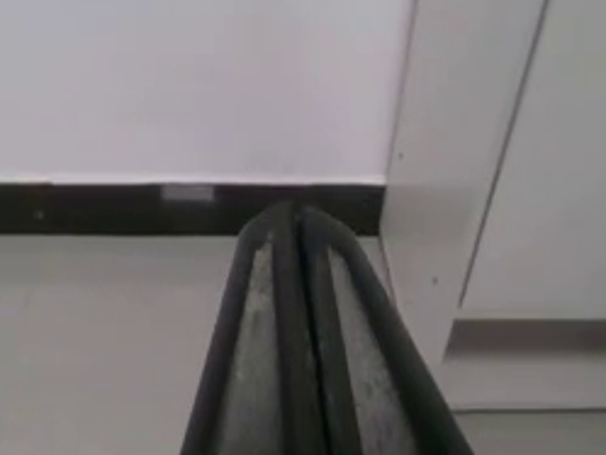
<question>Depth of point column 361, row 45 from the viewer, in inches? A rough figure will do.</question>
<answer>30 inches</answer>
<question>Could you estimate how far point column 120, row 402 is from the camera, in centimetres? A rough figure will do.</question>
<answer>70 centimetres</answer>
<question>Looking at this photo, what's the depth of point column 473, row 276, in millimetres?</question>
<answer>604 millimetres</answer>
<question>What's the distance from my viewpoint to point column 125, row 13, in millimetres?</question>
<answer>710 millimetres</answer>
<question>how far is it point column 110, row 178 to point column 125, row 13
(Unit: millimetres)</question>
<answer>182 millimetres</answer>
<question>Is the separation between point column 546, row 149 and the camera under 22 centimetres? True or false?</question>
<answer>False</answer>
